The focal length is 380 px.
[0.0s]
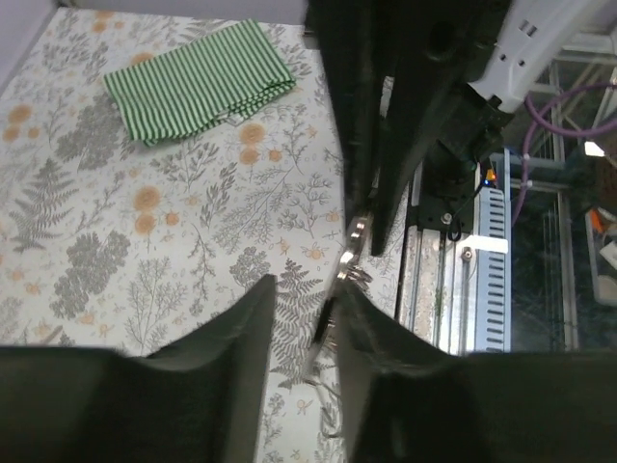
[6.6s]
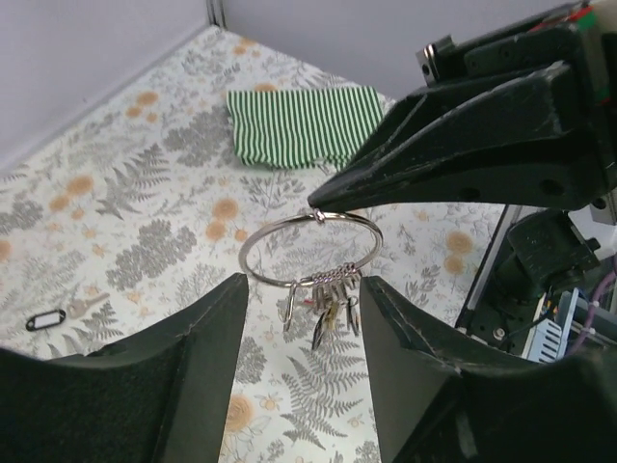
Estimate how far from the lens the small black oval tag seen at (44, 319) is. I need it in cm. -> Roughly 47.6 centimetres.
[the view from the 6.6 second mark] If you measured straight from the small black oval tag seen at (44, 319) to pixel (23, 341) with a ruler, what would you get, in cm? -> About 3.3 centimetres apart.
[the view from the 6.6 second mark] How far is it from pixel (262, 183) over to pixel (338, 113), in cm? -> roughly 20.3 centimetres
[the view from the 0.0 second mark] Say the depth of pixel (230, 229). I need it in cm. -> I'd say 51.2 centimetres.
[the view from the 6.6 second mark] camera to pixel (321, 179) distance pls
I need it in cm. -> 61.1 centimetres or so.
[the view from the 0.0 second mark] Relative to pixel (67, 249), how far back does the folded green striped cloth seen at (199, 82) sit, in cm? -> It's 8.8 centimetres deeper.
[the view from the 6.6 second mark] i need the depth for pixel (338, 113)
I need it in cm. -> Approximately 67.9 centimetres.
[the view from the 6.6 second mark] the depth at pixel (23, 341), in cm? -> Depth: 46.2 centimetres.
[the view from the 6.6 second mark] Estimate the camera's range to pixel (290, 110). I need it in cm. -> The depth is 67.6 centimetres.
